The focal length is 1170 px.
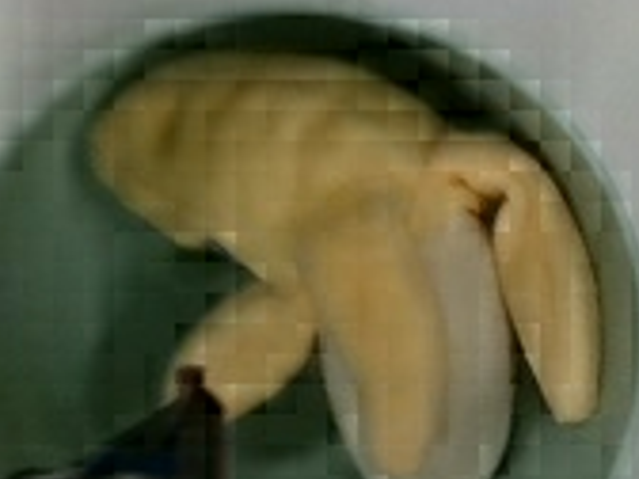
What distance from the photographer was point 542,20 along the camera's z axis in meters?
0.275

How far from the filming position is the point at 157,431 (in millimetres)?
140

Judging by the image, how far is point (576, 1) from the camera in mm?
275

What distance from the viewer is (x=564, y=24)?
27.5 centimetres
